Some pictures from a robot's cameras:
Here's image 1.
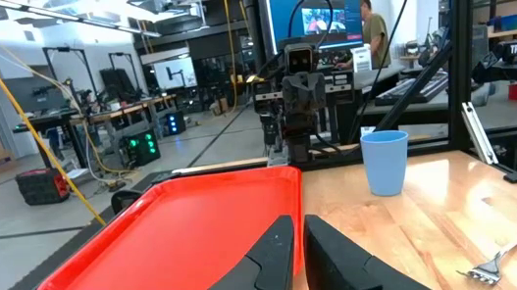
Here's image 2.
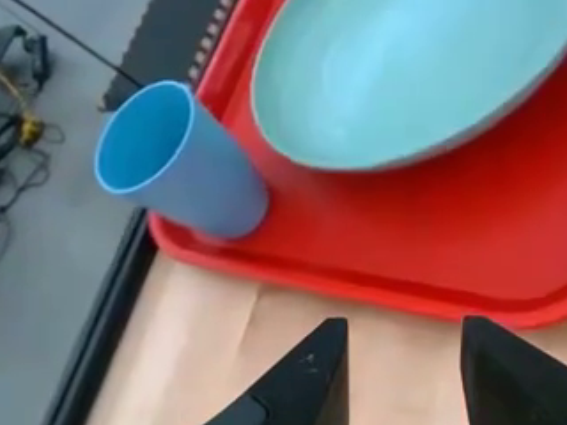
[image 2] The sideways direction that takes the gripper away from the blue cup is right.
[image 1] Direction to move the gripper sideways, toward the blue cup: right.
